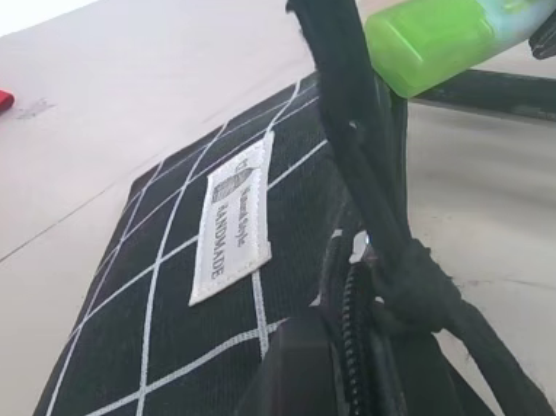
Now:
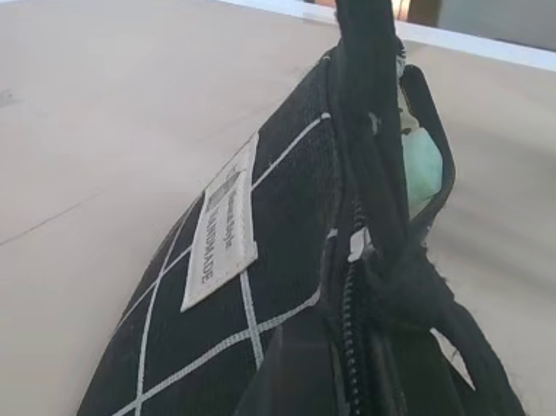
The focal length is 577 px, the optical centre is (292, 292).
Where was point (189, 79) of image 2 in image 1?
[214, 54]
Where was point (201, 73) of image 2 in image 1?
[225, 46]
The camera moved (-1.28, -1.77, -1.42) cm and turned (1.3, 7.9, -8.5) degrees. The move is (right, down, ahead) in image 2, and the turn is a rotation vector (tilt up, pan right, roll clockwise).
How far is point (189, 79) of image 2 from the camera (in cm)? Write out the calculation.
Same point in image 1: (214, 54)
Lens distortion: small
With the camera's turn undone = (214, 54) rotated by (-1.3, -7.9, 8.5) degrees = (169, 49)
Shift in y = 49 - 79 = -30 px
Pixels from centre = 49 - 292 = -243 px
Depth = (focal length * move down - pixels from centre * move ahead) / shift = (577 * (-1.77) - (-243) * (-1.42)) / (-30) = (-1021.29 - 345.06) / (-30) = -1366.35 / (-30) = 45.5 cm
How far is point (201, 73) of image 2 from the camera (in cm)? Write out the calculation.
Same point in image 1: (225, 46)
Lens distortion: small
With the camera's turn undone = (225, 46) rotated by (-1.3, -7.9, 8.5) degrees = (181, 43)
Shift in y = 43 - 73 = -30 px
Pixels from centre = 43 - 292 = -249 px
Depth = (focal length * move down - pixels from centre * move ahead) / shift = (577 * (-1.77) - (-249) * (-1.42)) / (-30) = (-1021.29 - 353.58) / (-30) = -1374.87 / (-30) = 45.8 cm
